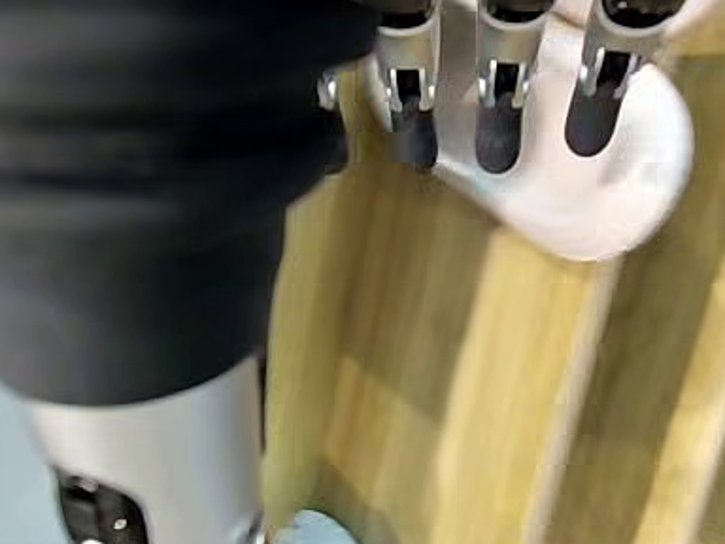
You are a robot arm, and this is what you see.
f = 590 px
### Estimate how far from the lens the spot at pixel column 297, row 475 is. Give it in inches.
16.7 inches.

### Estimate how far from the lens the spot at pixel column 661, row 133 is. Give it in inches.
9.0 inches.

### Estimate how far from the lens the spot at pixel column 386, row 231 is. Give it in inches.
15.9 inches.

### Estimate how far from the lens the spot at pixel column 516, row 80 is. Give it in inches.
6.2 inches.

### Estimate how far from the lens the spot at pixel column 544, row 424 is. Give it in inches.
11.2 inches.

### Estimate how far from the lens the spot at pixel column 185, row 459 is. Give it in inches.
2.5 inches.

